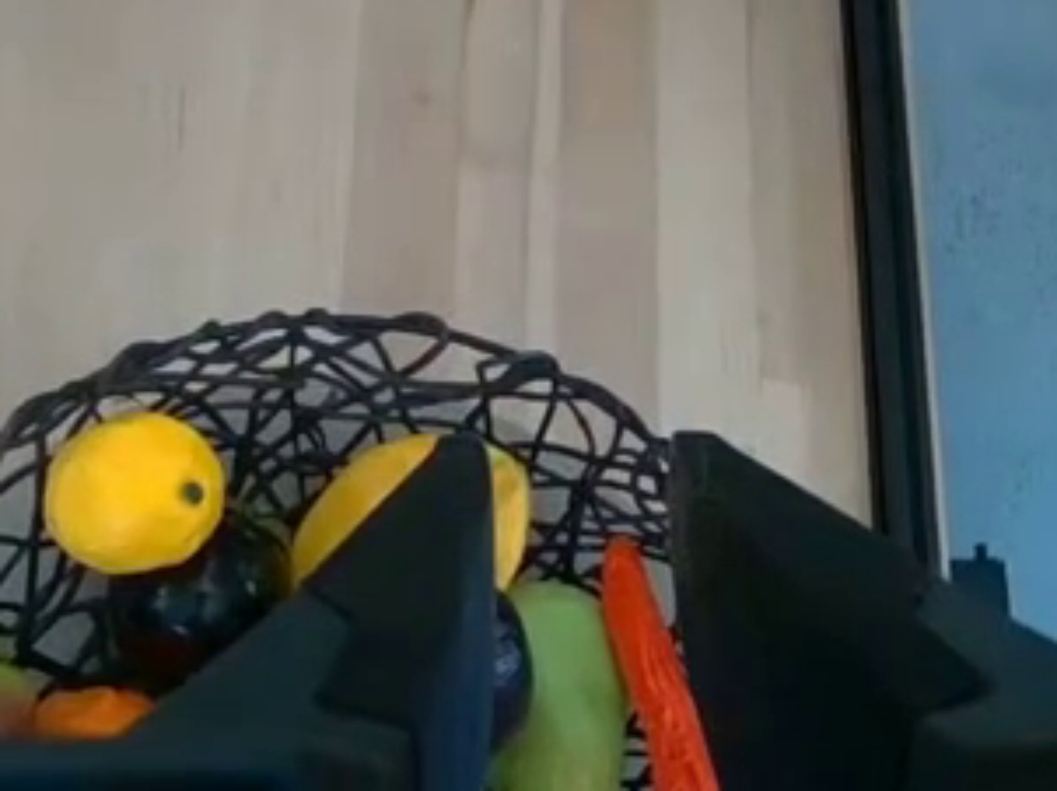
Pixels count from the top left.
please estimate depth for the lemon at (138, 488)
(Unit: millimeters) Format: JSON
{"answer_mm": 340}
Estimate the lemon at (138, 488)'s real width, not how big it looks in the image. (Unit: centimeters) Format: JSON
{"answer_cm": 5.6}
